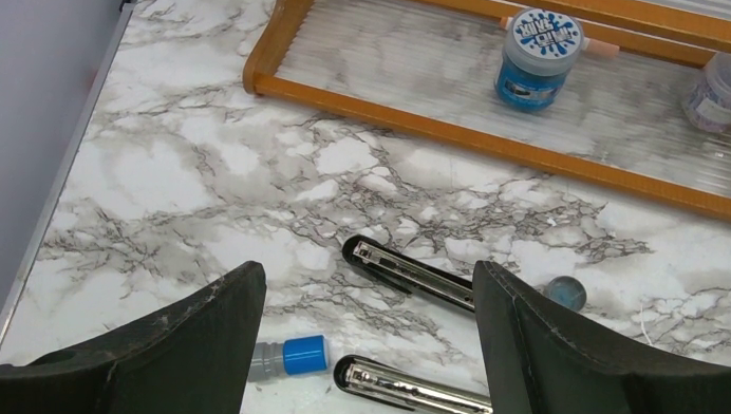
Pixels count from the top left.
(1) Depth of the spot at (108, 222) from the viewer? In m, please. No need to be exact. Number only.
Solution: 0.43
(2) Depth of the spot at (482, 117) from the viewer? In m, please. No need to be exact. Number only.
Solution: 0.45
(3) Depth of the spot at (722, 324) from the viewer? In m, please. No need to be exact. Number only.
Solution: 0.36
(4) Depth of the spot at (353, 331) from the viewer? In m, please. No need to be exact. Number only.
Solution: 0.38
